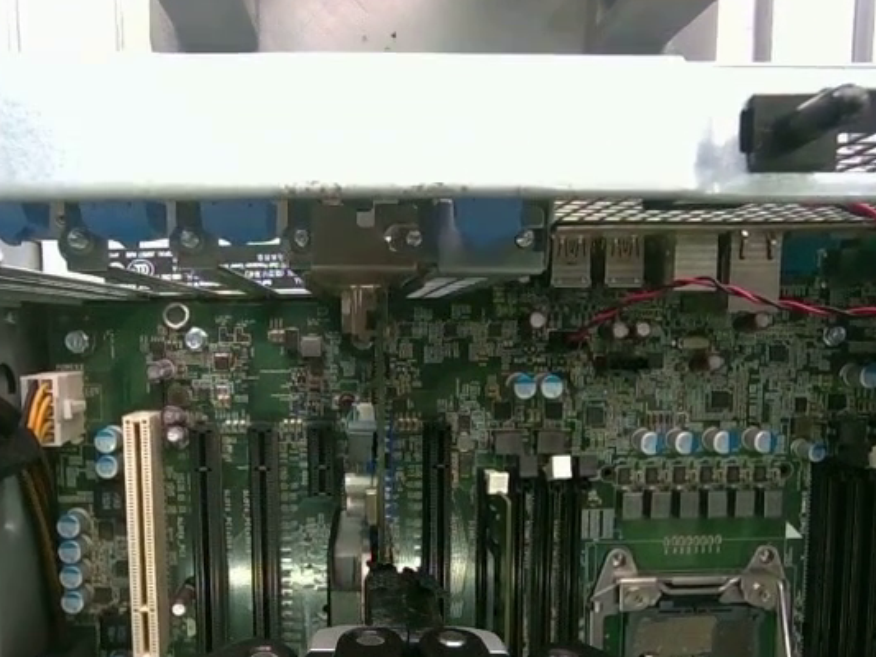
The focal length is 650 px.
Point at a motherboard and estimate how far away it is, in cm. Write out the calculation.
Position in the image: (597, 485)
Edges: (59, 462), (811, 494)
Size in the image = sqrt((811 - 59)^2 + (494 - 462)^2) = 753 px
Physical size ≈ 27.3 cm
Depth = focal length * physical size / size in the image = 650 * 27.3 / 753 = 23.6 cm
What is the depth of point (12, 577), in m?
0.212
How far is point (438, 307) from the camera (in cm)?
22.8
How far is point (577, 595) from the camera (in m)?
0.235
